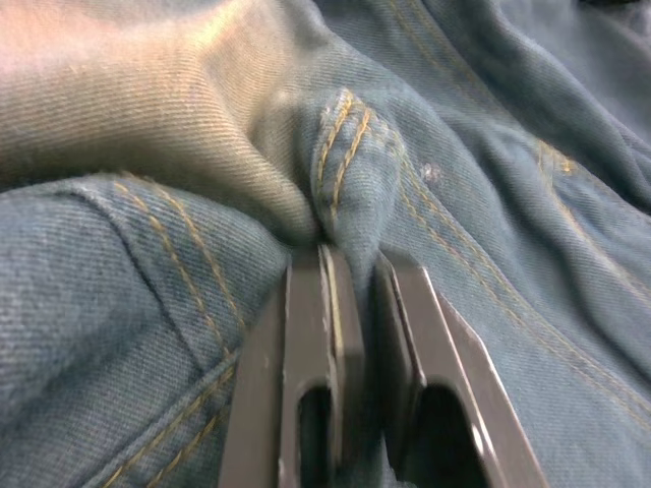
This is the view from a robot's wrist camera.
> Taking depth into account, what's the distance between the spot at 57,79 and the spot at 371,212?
6.4 cm.
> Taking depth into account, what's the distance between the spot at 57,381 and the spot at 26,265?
1.9 cm.
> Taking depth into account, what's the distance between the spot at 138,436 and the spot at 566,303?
12.7 cm.
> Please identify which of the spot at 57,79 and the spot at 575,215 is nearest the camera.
The spot at 57,79.
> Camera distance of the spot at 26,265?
5.7 cm.
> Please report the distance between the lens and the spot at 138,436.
6.7 cm.
